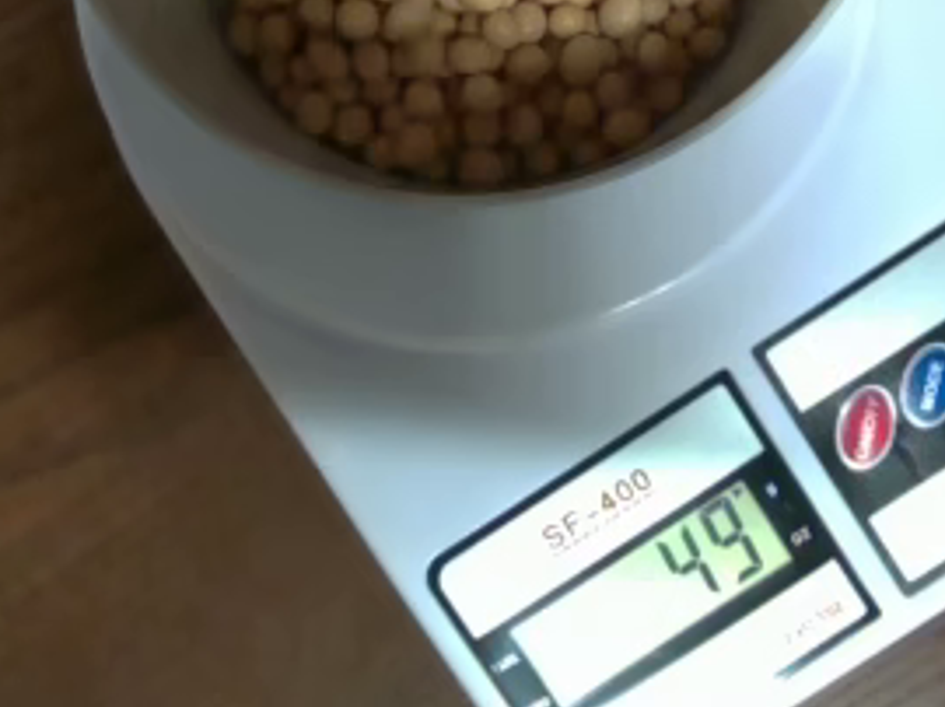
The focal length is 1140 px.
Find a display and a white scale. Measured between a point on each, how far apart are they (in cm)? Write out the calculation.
Display: at (715, 554), depth ≈ 21.2 cm
White scale: at (684, 491), depth ≈ 21.1 cm
Offset in the image plane ≈ 1.3 cm
Depth offset = 21.2 - 21.1 = 0.1 cm
Total distance = sqrt(offset in the image plane^2 + depth offset^2) = sqrt(1.3^2 + 0.1^2) = 1.3 cm
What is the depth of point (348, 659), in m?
0.234
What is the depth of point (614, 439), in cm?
20.9
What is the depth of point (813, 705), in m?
0.229
